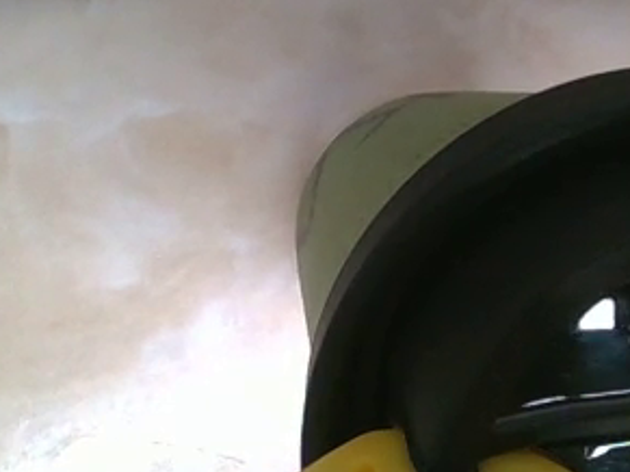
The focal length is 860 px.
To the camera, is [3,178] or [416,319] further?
[3,178]

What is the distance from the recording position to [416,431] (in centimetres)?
8.5

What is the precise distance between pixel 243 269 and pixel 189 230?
0.052ft

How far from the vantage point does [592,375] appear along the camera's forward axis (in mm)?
87

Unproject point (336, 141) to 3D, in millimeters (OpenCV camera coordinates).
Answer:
(6, -22, 204)

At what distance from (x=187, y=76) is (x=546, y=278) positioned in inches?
5.25

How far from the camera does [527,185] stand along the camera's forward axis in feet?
0.292

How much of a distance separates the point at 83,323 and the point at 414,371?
0.133 meters

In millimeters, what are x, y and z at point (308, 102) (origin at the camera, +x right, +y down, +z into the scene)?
(-1, -32, 202)

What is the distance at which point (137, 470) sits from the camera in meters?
0.217

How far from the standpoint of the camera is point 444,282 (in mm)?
90

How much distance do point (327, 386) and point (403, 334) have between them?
1.1cm

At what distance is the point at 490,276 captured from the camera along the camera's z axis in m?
0.085

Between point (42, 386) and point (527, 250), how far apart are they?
153 millimetres

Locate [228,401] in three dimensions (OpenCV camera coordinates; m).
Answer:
(-0.020, 0.040, 0.217)

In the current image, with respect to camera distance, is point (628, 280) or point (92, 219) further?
point (92, 219)

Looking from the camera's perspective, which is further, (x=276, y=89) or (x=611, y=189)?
(x=276, y=89)

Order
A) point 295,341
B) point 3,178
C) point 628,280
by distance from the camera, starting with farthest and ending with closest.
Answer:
point 295,341, point 3,178, point 628,280

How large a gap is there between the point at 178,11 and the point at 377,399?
12.1 centimetres

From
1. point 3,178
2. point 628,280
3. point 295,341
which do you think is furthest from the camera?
point 295,341

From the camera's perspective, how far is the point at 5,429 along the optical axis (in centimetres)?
20.9

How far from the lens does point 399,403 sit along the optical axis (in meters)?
0.093

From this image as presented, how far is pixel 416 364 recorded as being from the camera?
0.293 ft
